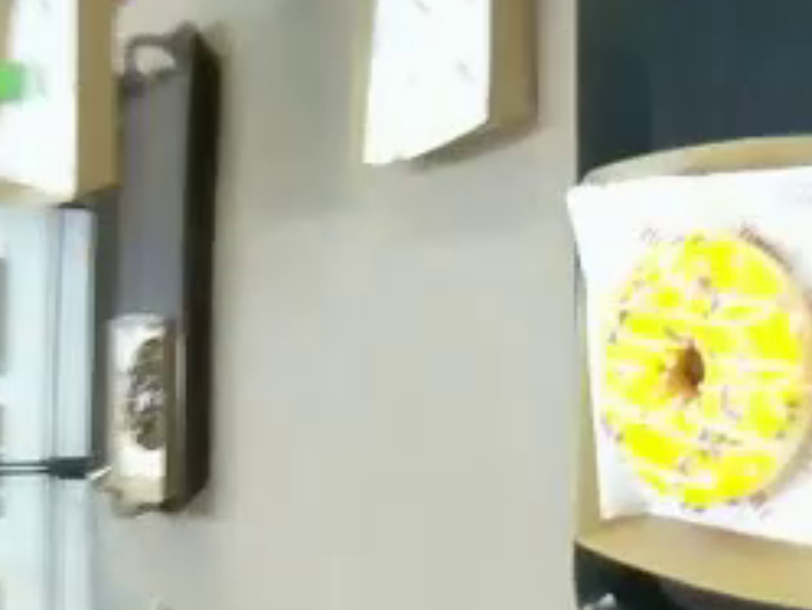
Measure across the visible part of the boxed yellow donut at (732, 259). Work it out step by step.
Physical size ≈ 14.9 cm
Opposite edges: (730, 145), (730, 595)
Size in the image = 595 - 145 = 450 px
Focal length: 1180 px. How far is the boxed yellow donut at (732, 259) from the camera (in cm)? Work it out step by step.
Depth = focal length × physical size / size in the image = 1180 × 14.9 / 450 = 39.1 cm
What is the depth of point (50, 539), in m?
4.07
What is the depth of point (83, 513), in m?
4.15
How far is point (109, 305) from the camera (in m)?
1.10
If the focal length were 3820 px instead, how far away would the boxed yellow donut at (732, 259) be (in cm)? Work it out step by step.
Depth = focal length × physical size / size in the image = 3820 × 14.9 / 450 = 126.5 cm
